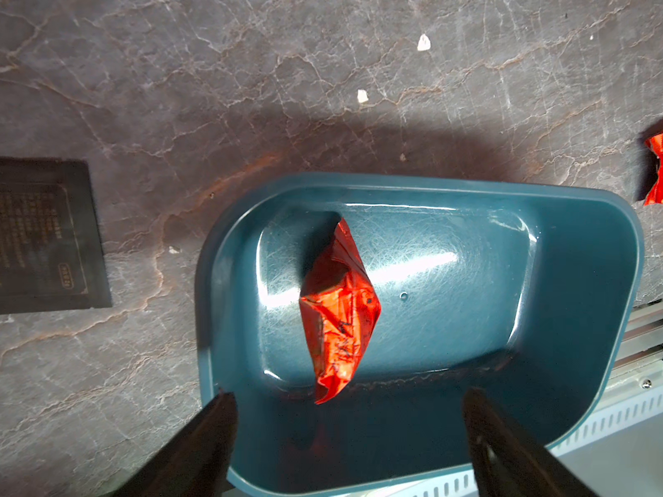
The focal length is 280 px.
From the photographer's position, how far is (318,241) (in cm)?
18.8

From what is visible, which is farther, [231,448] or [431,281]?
[431,281]

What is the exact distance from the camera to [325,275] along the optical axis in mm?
167

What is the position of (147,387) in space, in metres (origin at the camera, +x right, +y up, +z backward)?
(-0.122, -0.087, -0.197)

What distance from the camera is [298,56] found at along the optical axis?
159mm

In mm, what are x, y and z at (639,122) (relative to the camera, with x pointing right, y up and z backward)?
(244, 93, -203)

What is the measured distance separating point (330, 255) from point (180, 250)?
0.091 metres

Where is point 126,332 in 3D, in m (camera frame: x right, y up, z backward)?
(-0.128, -0.049, -0.185)

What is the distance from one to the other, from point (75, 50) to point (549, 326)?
33.8cm

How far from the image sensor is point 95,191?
163 millimetres

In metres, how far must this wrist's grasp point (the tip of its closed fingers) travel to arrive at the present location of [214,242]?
0.079

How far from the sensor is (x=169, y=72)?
0.153 m

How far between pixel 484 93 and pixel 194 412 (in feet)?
0.947

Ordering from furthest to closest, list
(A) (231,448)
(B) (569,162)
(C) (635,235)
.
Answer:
1. (B) (569,162)
2. (C) (635,235)
3. (A) (231,448)

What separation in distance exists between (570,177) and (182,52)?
275 mm

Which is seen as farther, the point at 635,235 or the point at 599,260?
the point at 599,260

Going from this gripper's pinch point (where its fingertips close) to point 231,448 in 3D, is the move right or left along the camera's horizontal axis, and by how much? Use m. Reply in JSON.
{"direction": "left", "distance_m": 0.040}

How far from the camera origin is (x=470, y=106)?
0.592 feet

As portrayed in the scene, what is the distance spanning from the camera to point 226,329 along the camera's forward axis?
0.152m

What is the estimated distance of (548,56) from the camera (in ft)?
0.589

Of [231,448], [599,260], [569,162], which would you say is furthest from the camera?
[569,162]

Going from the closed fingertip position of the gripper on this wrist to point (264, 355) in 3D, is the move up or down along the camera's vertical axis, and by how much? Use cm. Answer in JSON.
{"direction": "down", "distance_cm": 2.1}

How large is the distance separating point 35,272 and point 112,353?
6.0 cm

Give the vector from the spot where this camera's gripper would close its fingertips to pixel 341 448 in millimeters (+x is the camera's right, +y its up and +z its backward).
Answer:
(0, -73, -88)

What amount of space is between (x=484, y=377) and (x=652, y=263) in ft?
0.638

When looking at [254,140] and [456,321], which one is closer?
[254,140]

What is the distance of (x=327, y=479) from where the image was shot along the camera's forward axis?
0.545 ft
